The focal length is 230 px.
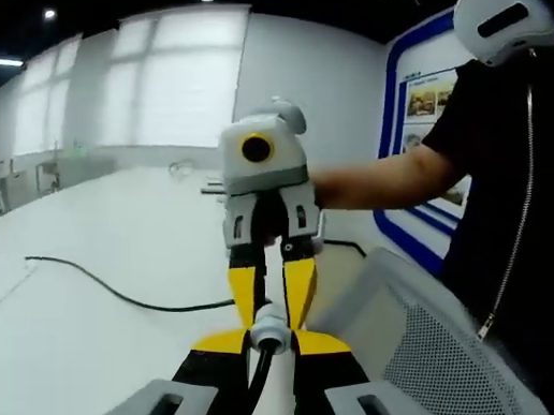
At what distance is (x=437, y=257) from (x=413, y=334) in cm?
145.3

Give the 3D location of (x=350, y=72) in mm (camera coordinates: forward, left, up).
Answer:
(2176, -845, 1565)

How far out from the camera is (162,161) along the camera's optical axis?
7.541ft

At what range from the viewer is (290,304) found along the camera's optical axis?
0.132m

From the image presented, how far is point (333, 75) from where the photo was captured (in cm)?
218.6

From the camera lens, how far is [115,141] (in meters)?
2.151

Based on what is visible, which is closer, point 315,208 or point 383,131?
point 315,208

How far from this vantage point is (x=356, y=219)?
2520 mm

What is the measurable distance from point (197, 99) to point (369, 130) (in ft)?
6.402

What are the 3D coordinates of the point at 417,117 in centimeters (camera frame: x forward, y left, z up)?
(158.2, -120.6, 80.5)

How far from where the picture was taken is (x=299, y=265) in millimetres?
151

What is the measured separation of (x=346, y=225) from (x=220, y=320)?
240.3cm

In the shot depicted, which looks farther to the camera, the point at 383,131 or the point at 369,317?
the point at 383,131

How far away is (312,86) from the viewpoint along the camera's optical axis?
2.219m

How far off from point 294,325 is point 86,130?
3.303 meters

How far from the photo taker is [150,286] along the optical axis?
341 millimetres

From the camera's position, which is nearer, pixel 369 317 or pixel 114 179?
pixel 369 317

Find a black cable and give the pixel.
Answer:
(260,374)

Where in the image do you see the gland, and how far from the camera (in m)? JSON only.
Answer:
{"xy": [271, 328], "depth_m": 0.106}
